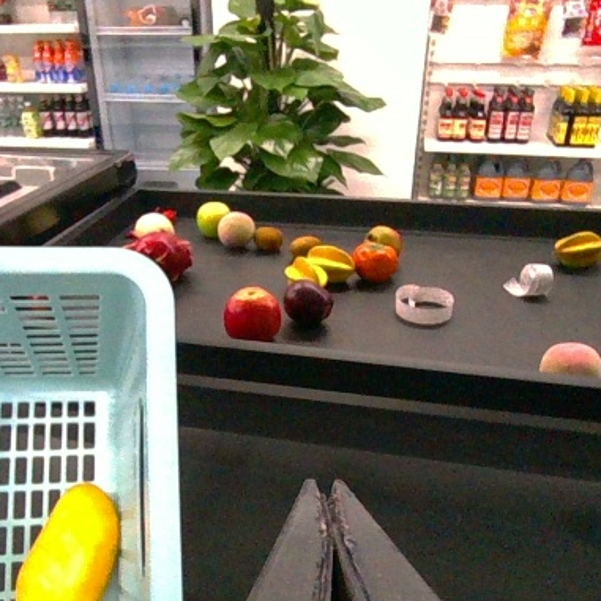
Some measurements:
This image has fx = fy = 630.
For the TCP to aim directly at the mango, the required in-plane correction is 0.146 meters left and 0.292 meters down.
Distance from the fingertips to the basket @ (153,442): 0.268 meters.
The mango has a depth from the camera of 0.453 meters.
